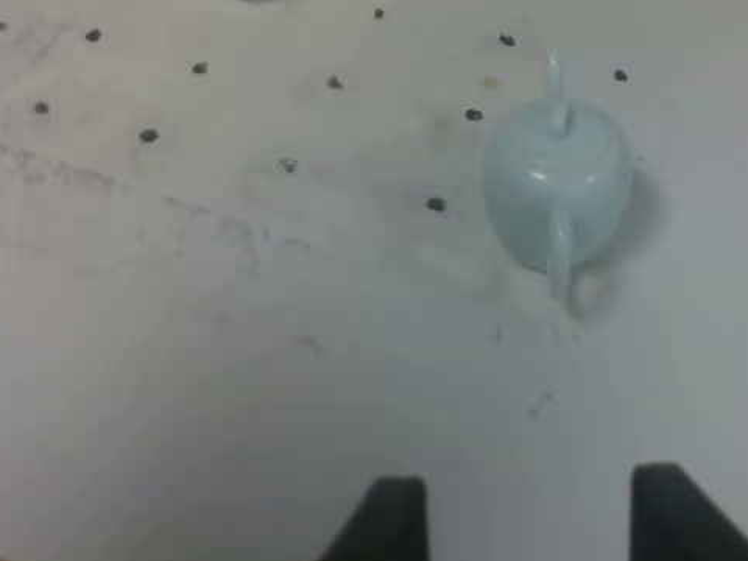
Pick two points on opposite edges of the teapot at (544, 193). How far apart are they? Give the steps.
Actual size ~ 7.6 cm
Edges: (505, 243), (607, 115)
Size in pixels = sqrt((607 - 505)**2 + (243 - 115)**2) = 164 px
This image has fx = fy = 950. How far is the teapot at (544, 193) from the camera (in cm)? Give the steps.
Distance = focal length * actual size / size in pixels = 950 * 7.6 / 164 = 44.0 cm
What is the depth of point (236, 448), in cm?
40.8
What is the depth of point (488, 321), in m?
0.451
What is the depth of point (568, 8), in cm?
60.4
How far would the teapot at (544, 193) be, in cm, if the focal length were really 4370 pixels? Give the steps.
Distance = focal length * actual size / size in pixels = 4370 * 7.6 / 164 = 202.5 cm
